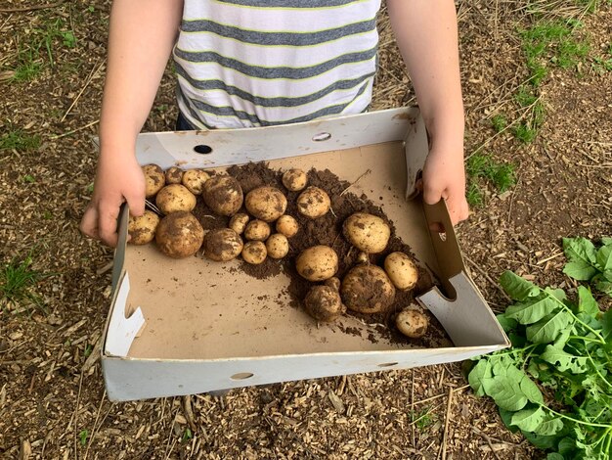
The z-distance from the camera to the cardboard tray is 103.3 cm.
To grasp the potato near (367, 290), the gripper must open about 7.3 cm.
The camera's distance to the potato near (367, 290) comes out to 104.9 cm.
